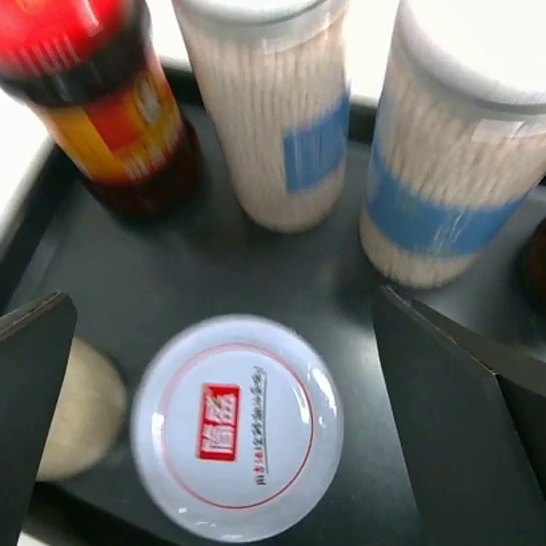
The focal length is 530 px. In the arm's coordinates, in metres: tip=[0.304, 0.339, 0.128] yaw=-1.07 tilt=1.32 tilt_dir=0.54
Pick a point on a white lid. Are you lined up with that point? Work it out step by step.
White lid: at (520, 21)
Where the gripper would land, going straight down: (264, 373)
Gap right in the picture ≈ 0.080 m
Gap up in the picture ≈ 0.052 m
Picture right, in the arm's axes = (cos(yaw), sin(yaw)) = (cos(-1.07), sin(-1.07)) = (0.480, -0.877)
Picture up, in the arm's axes = (-sin(yaw), cos(yaw)) = (0.877, 0.480)
Move = gap right * picture right + gap up * picture up = 0.080 * (0.480, -0.877) + 0.052 * (0.877, 0.480) = (0.084, -0.045) m
Goal = tip + move = (0.304, 0.339) + (0.084, -0.045) = (0.388, 0.294) m
Distance to move = sqrt(0.084^2 + (-0.045)^2) = 0.095 m
Lined up (within 0.02 m)? 0.095 >= 0.02, so no
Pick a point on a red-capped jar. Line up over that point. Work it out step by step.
Red-capped jar: at (48, 8)
Where the gripper would land, going straight down: (264, 373)
Gap right in the picture ≈ -0.052 m
Gap up in the picture ≈ 0.091 m
Picture right, in the arm's axes = (cos(yaw), sin(yaw)) = (cos(-1.07), sin(-1.07)) = (0.480, -0.877)
Picture up, in the arm's axes = (-sin(yaw), cos(yaw)) = (0.877, 0.480)
Move = gap right * picture right + gap up * picture up = -0.052 * (0.480, -0.877) + 0.091 * (0.877, 0.480) = (0.055, 0.089) m
Goal = tip + move = (0.304, 0.339) + (0.055, 0.089) = (0.359, 0.428) m
Distance to move = sqrt(0.055^2 + 0.089^2) = 0.105 m
Lined up already (within 0.02 m)? 0.105 >= 0.02, so no
